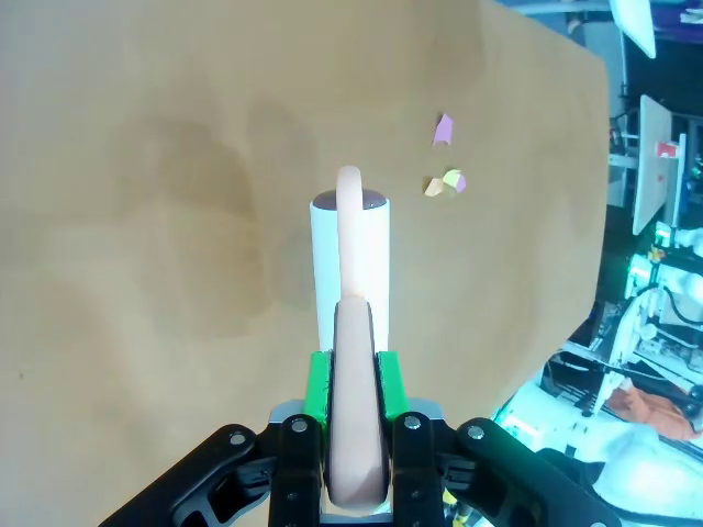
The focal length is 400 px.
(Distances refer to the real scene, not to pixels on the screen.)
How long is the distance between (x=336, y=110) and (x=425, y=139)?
102 millimetres

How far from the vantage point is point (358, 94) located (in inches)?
11.31

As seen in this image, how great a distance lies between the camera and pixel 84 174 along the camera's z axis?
0.183 meters

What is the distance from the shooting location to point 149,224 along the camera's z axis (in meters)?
0.215

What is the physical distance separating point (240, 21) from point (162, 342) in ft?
0.700

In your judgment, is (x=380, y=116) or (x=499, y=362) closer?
(x=380, y=116)

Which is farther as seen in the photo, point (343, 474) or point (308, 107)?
point (308, 107)

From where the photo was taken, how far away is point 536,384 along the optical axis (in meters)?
0.877

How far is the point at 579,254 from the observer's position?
2.260 feet

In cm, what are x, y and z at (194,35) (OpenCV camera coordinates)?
(-9.4, -14.3, 20.0)

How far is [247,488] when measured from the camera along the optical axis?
0.100m

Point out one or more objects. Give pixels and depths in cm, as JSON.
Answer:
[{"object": "table", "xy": [144, 164], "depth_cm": 20.5}, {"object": "roller", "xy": [348, 257], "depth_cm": 18.1}]

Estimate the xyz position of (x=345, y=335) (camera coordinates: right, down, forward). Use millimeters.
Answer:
(-2, 26, 157)

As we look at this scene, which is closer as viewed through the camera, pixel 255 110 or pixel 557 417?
pixel 255 110

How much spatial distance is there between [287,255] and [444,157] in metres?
0.187

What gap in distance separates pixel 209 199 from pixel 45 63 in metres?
0.135

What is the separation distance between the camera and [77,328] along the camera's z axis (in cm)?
19.7

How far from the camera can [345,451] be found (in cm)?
10.8
